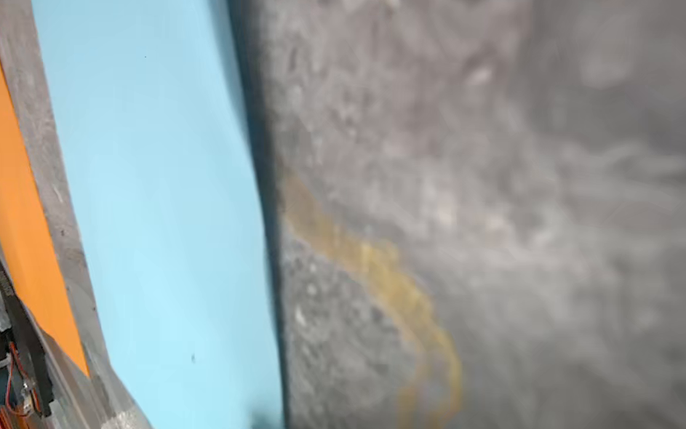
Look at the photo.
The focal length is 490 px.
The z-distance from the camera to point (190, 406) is 11.9 centimeters.
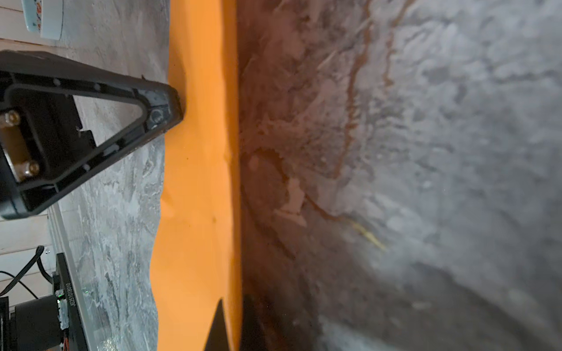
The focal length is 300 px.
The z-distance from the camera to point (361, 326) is 7.9 centimeters.
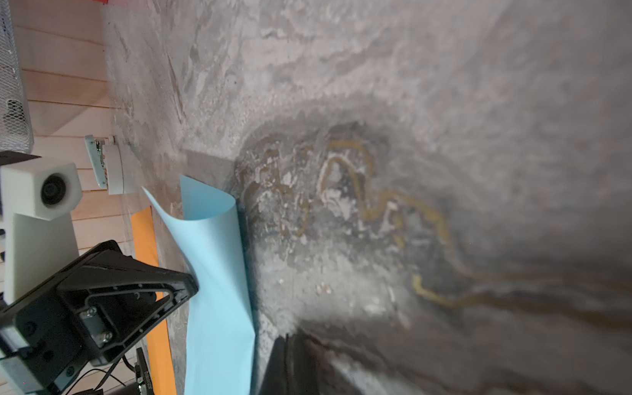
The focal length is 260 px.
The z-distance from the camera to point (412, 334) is 6.2 centimeters.
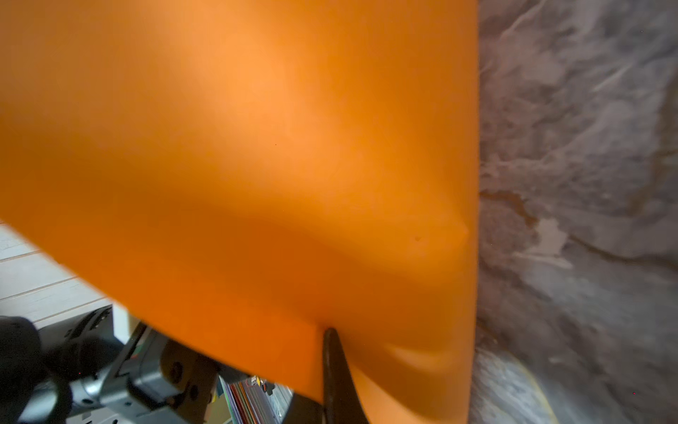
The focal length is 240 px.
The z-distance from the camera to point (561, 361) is 6.8 centimeters.
